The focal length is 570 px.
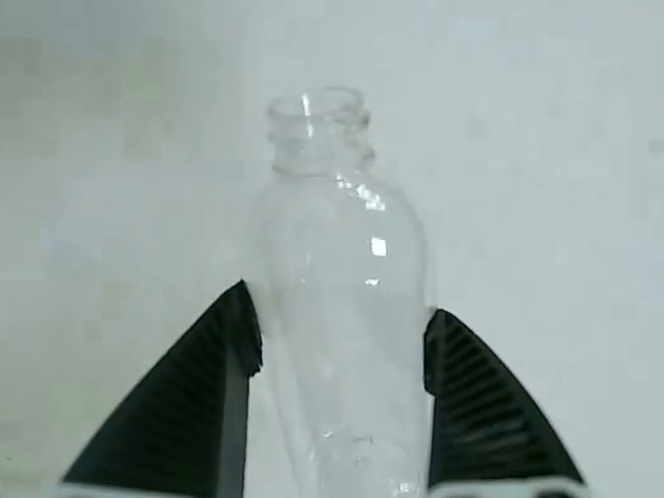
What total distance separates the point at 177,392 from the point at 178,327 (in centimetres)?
11.5

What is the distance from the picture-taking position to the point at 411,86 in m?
0.232

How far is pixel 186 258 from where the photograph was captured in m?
0.212

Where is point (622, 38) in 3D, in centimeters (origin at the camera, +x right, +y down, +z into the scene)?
(13.3, -9.6, 25.8)

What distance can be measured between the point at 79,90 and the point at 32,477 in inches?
5.30

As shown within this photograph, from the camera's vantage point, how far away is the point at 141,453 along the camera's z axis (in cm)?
8.8

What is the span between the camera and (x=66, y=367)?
0.203m

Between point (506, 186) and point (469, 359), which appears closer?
point (469, 359)

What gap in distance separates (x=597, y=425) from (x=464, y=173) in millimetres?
140

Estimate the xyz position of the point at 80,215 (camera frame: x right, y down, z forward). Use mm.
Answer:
(-87, -12, 202)

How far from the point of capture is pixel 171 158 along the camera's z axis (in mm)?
208

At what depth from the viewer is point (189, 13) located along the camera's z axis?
0.677 ft

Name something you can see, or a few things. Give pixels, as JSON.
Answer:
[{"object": "open-necked bottle", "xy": [339, 210]}]

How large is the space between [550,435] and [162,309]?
0.155 m

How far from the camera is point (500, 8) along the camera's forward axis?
240mm

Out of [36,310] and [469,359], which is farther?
[36,310]

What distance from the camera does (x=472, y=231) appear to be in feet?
0.801
